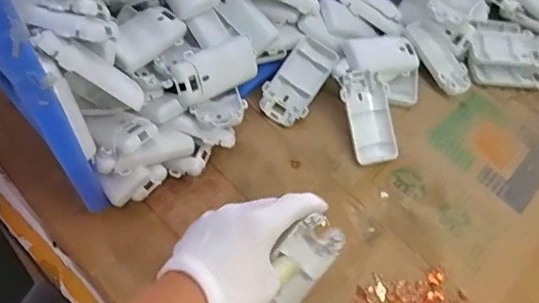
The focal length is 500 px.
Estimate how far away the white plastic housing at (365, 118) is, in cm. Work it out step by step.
Endpoints: (356, 70), (380, 163)
Real size ≈ 10.0 cm
Apparent size = sqrt((380 - 356)^2 + (163 - 70)^2) = 96 px
Depth = focal length * real size / apparent size = 500 * 10.0 / 96 = 52.1 cm
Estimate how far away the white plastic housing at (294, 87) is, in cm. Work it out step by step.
Endpoints: (319, 42), (272, 121)
Real size ≈ 9.9 cm
Apparent size = sqrt((319 - 272)^2 + (121 - 42)^2) = 92 px
Depth = focal length * real size / apparent size = 500 * 9.9 / 92 = 53.8 cm
